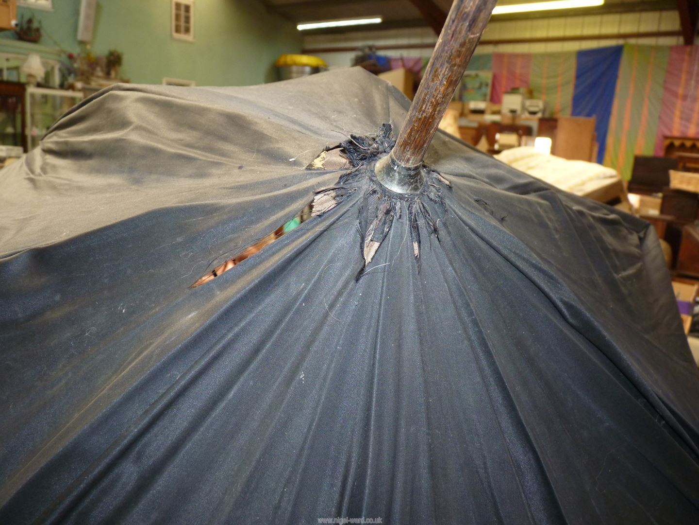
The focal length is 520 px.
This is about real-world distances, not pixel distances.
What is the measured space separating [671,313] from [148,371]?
1.45 meters

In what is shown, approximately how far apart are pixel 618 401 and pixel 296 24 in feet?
36.0

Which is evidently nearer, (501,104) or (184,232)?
(184,232)

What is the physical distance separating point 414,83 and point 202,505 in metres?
9.41

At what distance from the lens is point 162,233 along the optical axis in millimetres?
975

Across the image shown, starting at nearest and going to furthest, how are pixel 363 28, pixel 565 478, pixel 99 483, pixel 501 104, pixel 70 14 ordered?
pixel 99 483, pixel 565 478, pixel 70 14, pixel 501 104, pixel 363 28

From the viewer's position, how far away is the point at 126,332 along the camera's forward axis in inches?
34.1

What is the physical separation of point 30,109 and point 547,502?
6151 mm

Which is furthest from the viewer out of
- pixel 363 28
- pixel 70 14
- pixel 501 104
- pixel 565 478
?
pixel 363 28

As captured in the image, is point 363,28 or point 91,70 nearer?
point 91,70

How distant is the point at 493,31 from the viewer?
9.01 m

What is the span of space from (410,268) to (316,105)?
0.74 m

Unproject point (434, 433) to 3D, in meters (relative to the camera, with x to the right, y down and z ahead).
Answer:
(0.13, 0.27, 0.82)

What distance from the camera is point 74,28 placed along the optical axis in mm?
6660

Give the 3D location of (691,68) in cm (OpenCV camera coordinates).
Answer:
(479, -271, 727)

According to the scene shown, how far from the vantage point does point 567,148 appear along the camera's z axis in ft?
16.6

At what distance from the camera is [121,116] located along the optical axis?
1456 millimetres

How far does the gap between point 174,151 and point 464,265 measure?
757mm

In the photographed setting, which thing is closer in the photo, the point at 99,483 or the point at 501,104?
the point at 99,483

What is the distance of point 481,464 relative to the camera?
2.71 feet

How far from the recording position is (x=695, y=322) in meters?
2.65

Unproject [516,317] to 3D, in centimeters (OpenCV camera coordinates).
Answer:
(31, 10, 97)

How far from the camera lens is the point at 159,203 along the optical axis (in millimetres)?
1036
